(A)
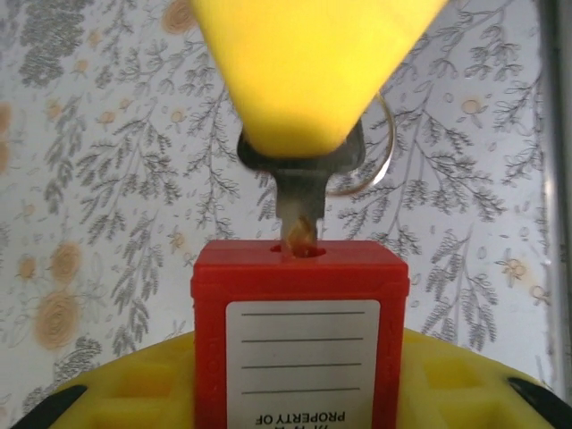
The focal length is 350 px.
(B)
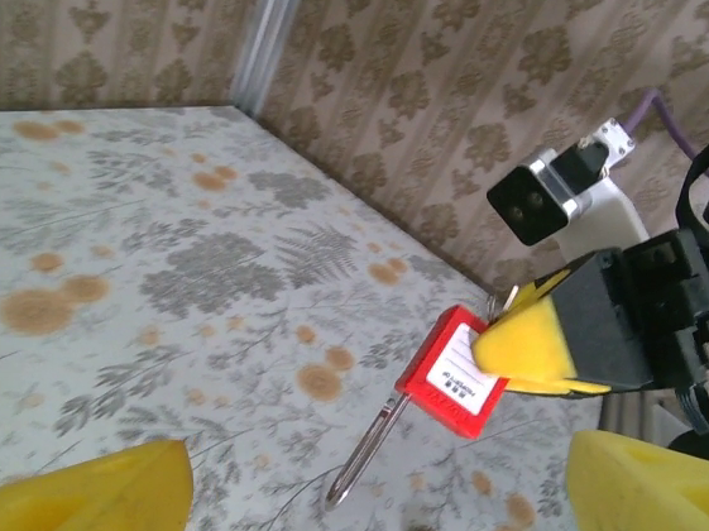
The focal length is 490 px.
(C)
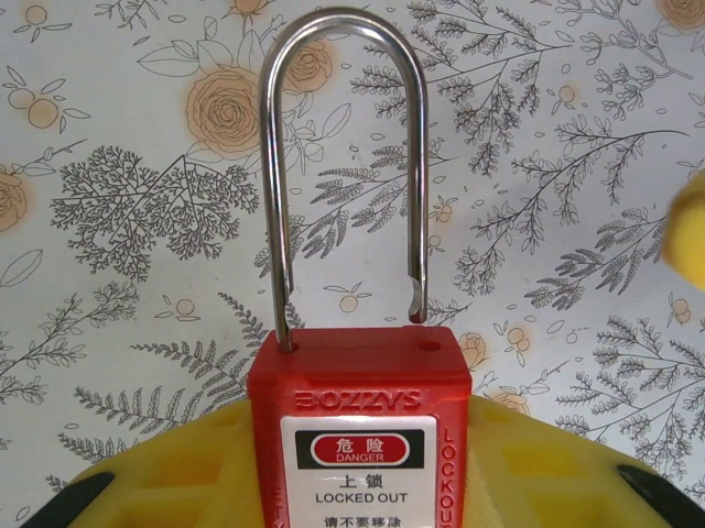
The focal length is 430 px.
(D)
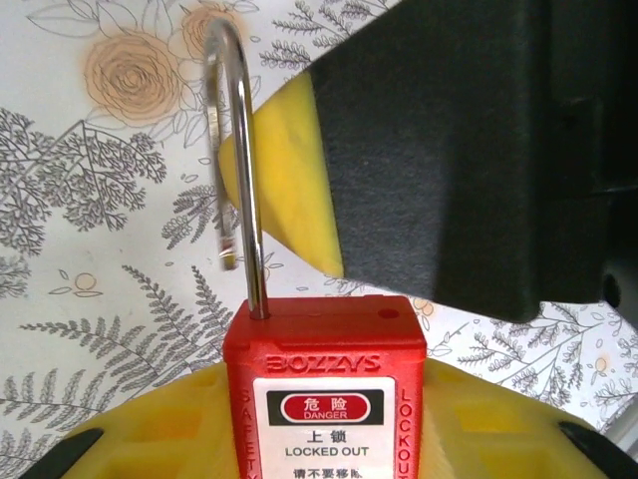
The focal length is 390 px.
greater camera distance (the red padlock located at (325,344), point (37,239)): point (37,239)
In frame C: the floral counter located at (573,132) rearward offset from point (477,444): 15.4 cm
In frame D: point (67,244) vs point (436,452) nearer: point (436,452)
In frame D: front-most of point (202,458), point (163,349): point (202,458)
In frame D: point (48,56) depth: 16.0 cm
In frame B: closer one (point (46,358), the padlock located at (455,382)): the padlock located at (455,382)
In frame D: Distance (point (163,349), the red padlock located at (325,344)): 12.3 cm
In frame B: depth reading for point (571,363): 19.3 cm
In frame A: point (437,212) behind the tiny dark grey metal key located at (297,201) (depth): 12.9 cm
